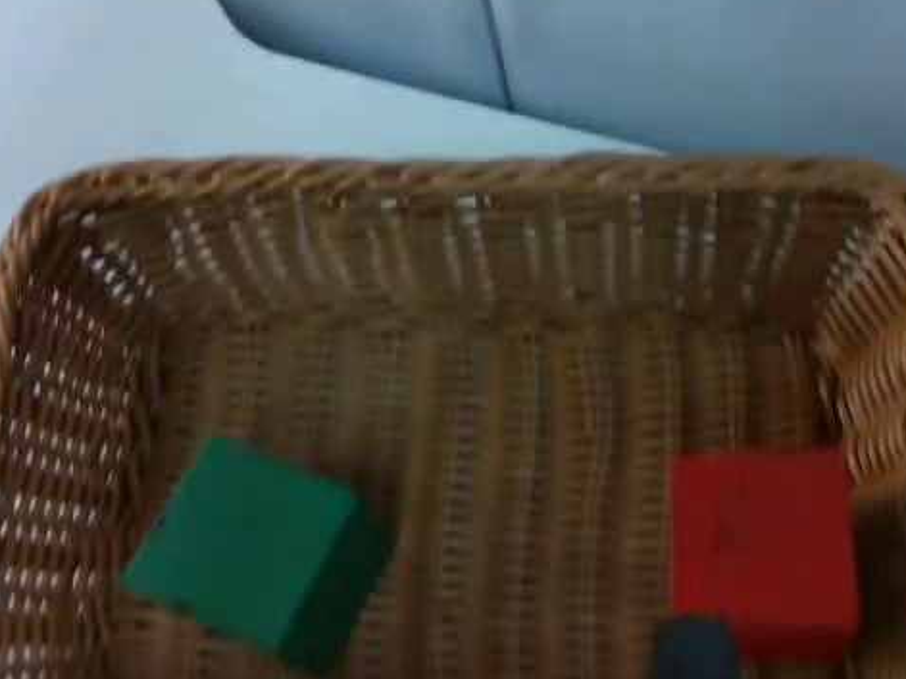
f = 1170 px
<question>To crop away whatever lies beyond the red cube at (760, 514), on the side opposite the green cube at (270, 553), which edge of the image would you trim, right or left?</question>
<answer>Right.</answer>
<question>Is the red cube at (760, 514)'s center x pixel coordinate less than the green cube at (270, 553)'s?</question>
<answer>No.</answer>
